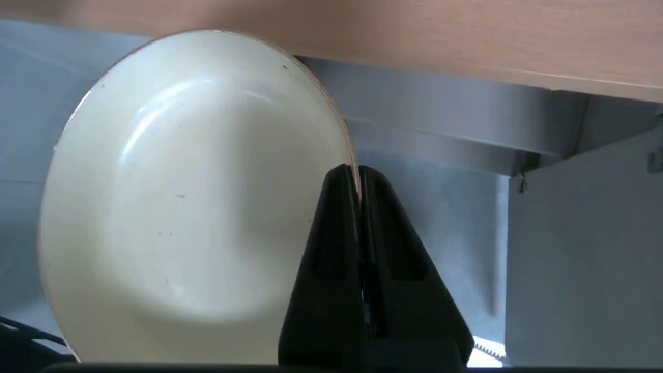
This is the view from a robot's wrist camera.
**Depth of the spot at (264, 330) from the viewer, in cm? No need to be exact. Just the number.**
14

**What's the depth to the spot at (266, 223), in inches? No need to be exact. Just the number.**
6

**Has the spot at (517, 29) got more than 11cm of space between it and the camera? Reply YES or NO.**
YES

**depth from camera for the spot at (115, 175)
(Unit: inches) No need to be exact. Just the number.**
6

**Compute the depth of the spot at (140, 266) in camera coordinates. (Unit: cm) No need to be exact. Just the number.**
15

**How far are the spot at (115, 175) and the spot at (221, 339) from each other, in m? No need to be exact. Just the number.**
0.09

